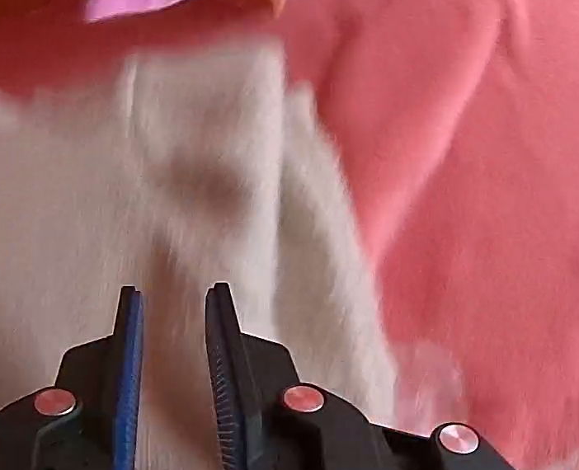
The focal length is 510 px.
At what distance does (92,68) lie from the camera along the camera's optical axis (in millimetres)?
381

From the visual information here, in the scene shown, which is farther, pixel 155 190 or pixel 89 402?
pixel 155 190

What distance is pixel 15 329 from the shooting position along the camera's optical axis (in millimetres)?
160

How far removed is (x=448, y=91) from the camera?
0.919 feet

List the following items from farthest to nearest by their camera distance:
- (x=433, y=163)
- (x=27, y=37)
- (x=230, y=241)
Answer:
(x=27, y=37) → (x=433, y=163) → (x=230, y=241)

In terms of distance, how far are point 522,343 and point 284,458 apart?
161 millimetres

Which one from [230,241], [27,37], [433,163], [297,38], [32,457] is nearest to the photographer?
[32,457]

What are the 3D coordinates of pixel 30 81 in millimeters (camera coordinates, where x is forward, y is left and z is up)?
(389, 225, 135)

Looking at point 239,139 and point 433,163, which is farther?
point 433,163

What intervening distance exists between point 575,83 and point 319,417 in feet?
0.921

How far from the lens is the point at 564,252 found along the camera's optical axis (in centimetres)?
22.1

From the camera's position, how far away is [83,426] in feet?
0.251

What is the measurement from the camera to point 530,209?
23.5 cm

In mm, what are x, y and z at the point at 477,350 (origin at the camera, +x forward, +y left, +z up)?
(203, -82, -49)

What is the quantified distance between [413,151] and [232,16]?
214mm

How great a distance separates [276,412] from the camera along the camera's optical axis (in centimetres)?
8.4

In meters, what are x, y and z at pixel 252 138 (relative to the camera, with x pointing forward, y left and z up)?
(0.198, 0.014, 0.038)

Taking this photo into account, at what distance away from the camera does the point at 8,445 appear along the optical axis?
0.064m

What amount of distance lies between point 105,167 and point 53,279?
5.3 centimetres

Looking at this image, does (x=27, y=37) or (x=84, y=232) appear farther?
(x=27, y=37)

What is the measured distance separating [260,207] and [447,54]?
0.189 metres

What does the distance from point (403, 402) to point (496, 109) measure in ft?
0.562

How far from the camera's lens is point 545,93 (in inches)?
10.59
